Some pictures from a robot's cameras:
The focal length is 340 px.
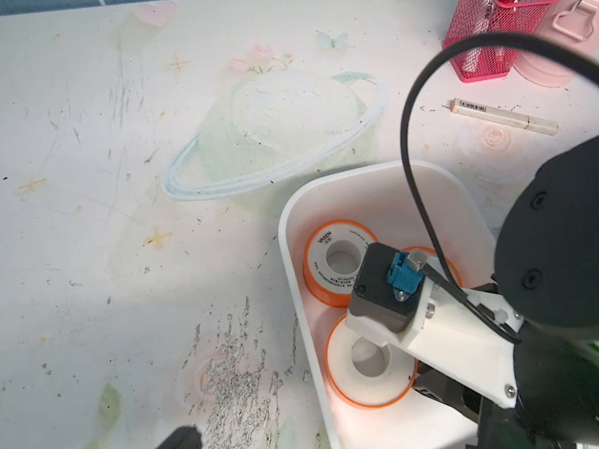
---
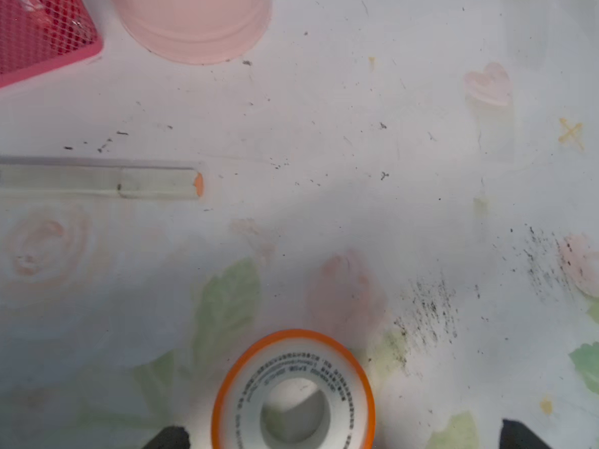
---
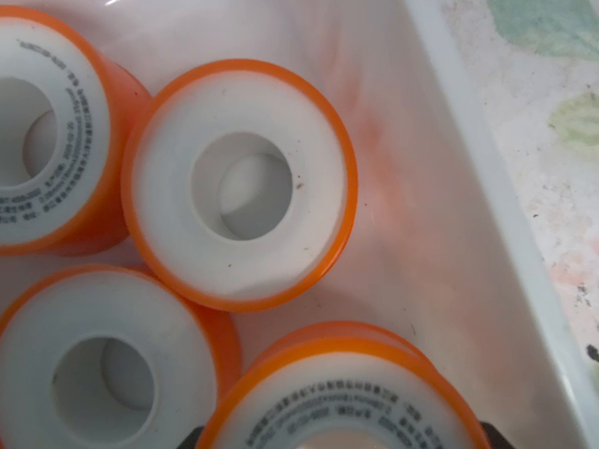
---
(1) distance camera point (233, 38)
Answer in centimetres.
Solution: Maybe 13.1 centimetres.
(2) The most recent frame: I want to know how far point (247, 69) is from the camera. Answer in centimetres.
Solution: 10.4 centimetres or so.
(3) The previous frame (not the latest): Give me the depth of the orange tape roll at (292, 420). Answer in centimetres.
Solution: Roughly 16.3 centimetres from the viewpoint.
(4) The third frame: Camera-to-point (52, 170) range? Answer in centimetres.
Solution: 10.9 centimetres from the camera.
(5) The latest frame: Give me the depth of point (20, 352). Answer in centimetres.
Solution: Estimated at 10.8 centimetres.
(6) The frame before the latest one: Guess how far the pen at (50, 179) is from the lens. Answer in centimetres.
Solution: Close to 18.2 centimetres.
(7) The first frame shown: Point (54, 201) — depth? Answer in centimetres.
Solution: Looks like 36.1 centimetres.
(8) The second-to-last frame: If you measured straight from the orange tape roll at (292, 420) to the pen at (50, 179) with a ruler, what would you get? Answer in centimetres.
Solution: About 16.0 centimetres, straight-line.
